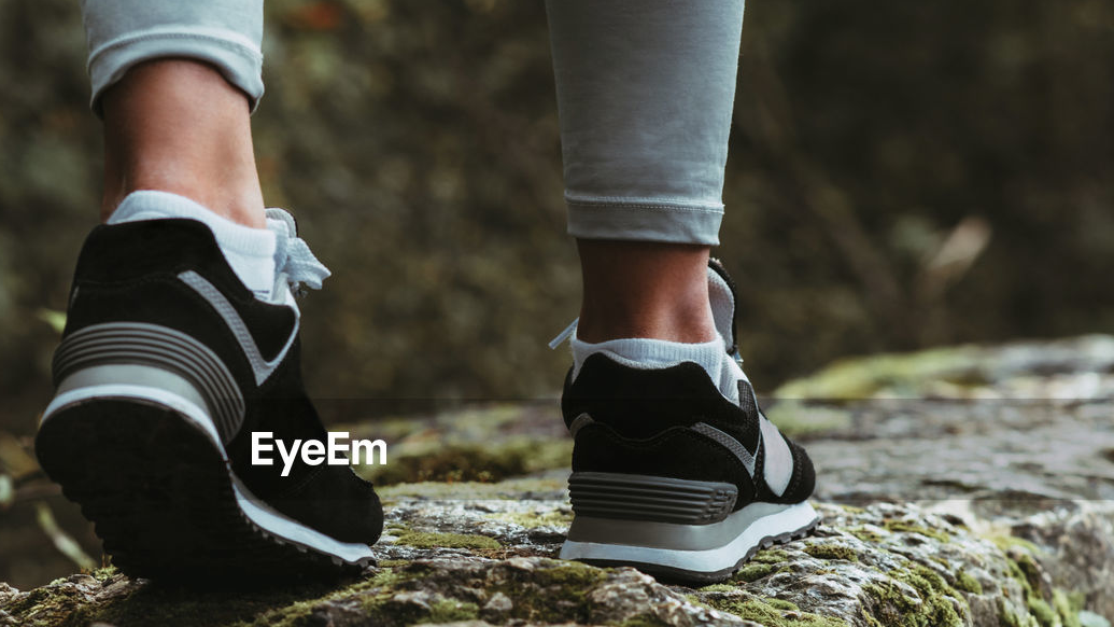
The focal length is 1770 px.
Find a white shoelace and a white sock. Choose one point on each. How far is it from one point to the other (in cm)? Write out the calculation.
White shoelace: pixel (295, 254), depth ≈ 86.5 cm
White sock: pixel (661, 356), depth ≈ 91.5 cm
Gap across the image ≈ 19.1 cm
Depth gap = 91.5 - 86.5 = 5.0 cm
Total distance = sqrt(gap across the image^2 + depth gap^2) = sqrt(19.1^2 + 5.0^2) = 19.7 cm
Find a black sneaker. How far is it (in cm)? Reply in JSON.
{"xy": [194, 412], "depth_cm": 76.9}
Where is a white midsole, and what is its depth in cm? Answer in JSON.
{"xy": [241, 491], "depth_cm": 83.5}
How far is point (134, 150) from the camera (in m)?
0.803
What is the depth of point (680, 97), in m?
0.904
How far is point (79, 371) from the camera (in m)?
0.775
